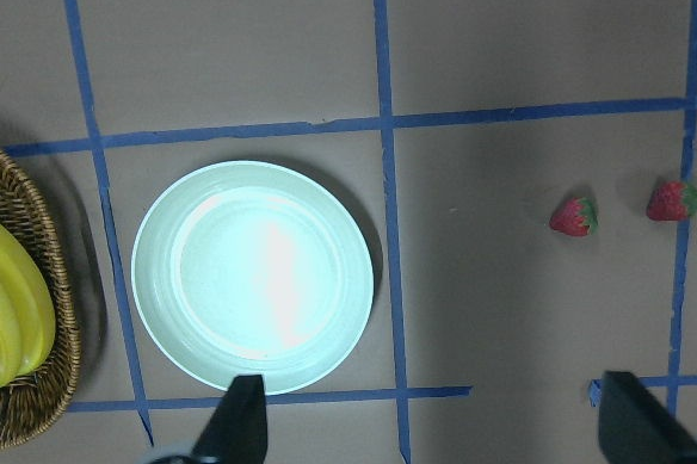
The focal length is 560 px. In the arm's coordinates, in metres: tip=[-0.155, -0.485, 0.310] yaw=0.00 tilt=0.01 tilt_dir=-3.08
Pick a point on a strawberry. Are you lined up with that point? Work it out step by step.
Strawberry: at (574, 218)
Where the gripper would land: (417, 222)
Error right in the picture ≈ 0.120 m
Error up in the picture ≈ 0.005 m
Picture right, in the arm's axes = (cos(yaw), sin(yaw)) = (cos(0.00), sin(0.00)) = (1.000, 0.000)
Picture up, in the arm's axes = (-sin(yaw), cos(yaw)) = (0.000, 1.000)
Move = error right × picture right + error up × picture up = 0.120 × (1.000, 0.000) + 0.005 × (0.000, 1.000) = (0.120, 0.005) m
New position = tip + move = (-0.155, -0.485) + (0.120, 0.005) = (-0.035, -0.480) m
Length of the move = √(0.120² + 0.005²) = 0.120 m
Lined up (within 0.02 m)? 0.120 ≥ 0.02, so no
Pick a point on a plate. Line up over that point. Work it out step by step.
Plate: at (253, 277)
Where the gripper would land: (417, 222)
Error right in the picture ≈ -0.138 m
Error up in the picture ≈ -0.044 m
Picture right, in the arm's axes = (cos(yaw), sin(yaw)) = (cos(0.00), sin(0.00)) = (1.000, 0.000)
Picture up, in the arm's axes = (-sin(yaw), cos(yaw)) = (0.000, 1.000)
Move = error right × picture right + error up × picture up = -0.138 × (1.000, 0.000) + (-0.044) × (0.000, 1.000) = (-0.138, -0.044) m
New position = tip + move = (-0.155, -0.485) + (-0.138, -0.044) = (-0.293, -0.529) m
Length of the move = √((-0.138)² + (-0.044)²) = 0.145 m
Lined up before the move (within 0.02 m)? 0.145 ≥ 0.02, so no
